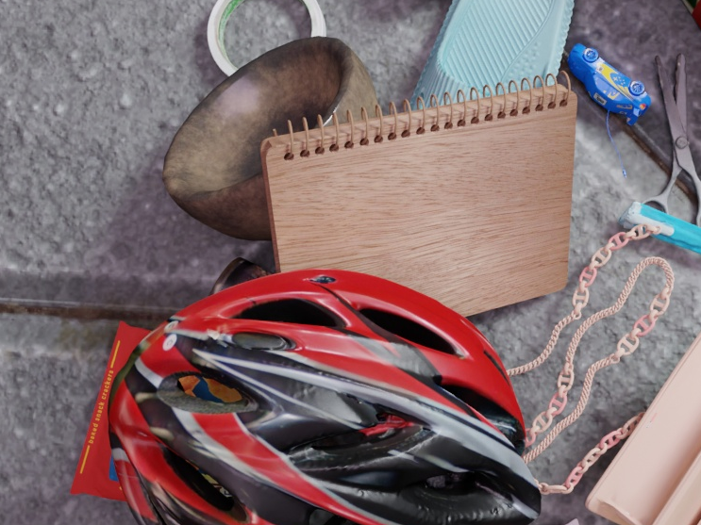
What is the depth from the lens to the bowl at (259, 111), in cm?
62.0
